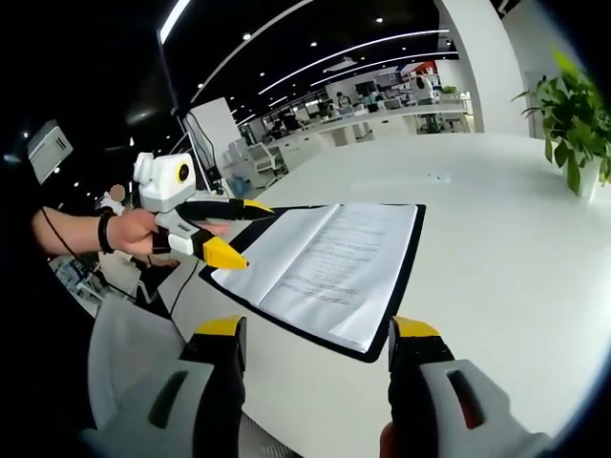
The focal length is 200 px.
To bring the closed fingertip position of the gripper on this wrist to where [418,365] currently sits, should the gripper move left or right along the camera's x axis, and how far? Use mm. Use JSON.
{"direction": "right", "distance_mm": 33}

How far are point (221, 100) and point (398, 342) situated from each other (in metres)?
5.555

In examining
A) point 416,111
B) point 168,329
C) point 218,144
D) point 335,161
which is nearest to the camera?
point 168,329

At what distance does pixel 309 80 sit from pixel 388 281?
244.47 inches

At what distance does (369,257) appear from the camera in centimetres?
30.3

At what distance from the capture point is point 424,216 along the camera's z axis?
1.120 ft

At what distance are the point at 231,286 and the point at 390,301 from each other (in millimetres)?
301

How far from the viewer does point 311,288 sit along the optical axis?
0.290 metres

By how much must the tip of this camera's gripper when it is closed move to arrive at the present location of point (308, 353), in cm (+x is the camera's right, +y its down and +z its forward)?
(-1.0, 8.4, 8.8)

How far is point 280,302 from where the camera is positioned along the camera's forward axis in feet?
0.945

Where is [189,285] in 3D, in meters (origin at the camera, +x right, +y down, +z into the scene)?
(-0.326, 0.138, 0.446)

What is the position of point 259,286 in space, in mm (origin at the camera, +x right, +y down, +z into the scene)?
(-96, 95, 340)

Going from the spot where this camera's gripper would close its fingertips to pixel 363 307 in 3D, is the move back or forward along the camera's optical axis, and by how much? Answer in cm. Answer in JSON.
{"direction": "forward", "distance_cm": 10.2}

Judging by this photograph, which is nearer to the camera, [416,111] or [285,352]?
[285,352]

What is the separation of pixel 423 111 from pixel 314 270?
8.082 ft

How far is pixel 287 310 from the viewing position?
0.888 feet

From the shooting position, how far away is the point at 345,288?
26.8cm

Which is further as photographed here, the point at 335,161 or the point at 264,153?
the point at 264,153

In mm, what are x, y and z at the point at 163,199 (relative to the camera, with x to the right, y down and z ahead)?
(-176, -39, 187)

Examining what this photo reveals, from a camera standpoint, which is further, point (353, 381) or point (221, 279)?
point (221, 279)

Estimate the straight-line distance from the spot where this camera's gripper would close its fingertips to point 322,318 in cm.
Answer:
12.2

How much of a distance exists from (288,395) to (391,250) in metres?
0.250

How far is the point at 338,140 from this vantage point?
298.4cm

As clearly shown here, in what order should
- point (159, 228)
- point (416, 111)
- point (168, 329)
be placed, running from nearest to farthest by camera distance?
point (159, 228)
point (168, 329)
point (416, 111)

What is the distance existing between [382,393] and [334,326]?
9.9 cm

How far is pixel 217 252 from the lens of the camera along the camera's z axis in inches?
7.39

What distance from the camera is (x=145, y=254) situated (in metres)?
0.229
